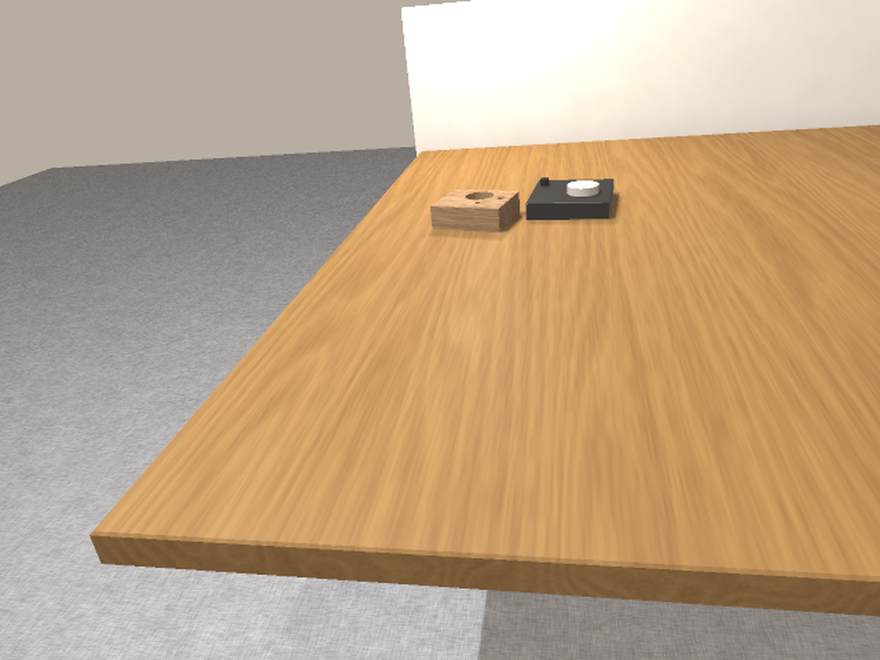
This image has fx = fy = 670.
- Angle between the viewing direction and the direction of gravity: 64 deg
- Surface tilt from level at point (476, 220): 90 deg
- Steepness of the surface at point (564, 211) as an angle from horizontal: 88 deg
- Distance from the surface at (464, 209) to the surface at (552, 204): 12.6 cm
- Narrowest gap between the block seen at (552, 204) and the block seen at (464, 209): 1.4 cm
